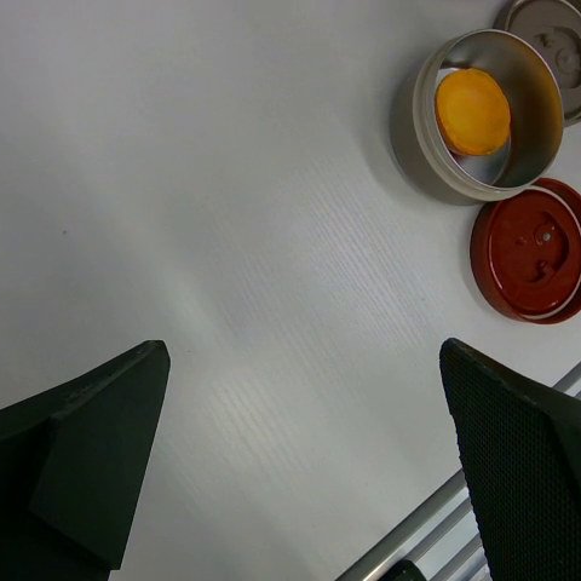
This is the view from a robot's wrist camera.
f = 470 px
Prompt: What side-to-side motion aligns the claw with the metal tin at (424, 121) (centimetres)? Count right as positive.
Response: 8.1

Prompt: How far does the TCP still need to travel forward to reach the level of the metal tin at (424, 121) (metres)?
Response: 0.203

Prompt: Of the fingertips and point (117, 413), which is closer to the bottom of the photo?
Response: point (117, 413)

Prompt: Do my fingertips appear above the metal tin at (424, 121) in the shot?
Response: no

